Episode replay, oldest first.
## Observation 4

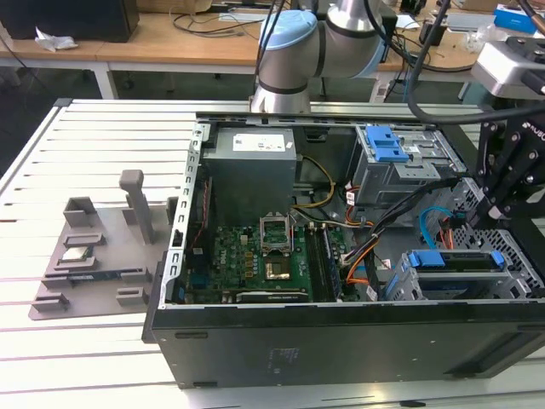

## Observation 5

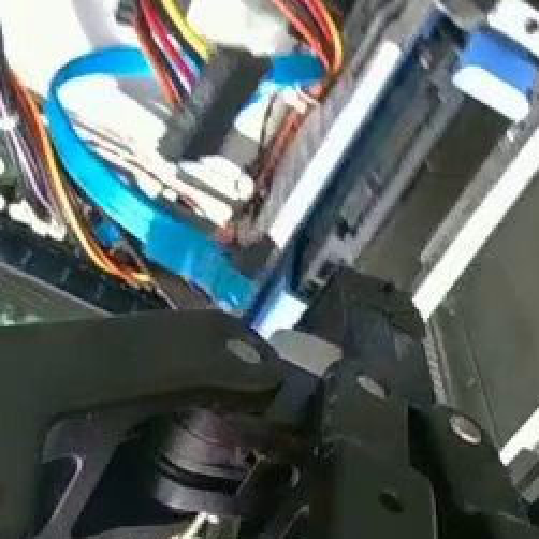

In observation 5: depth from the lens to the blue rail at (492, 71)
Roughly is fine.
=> 17 centimetres.
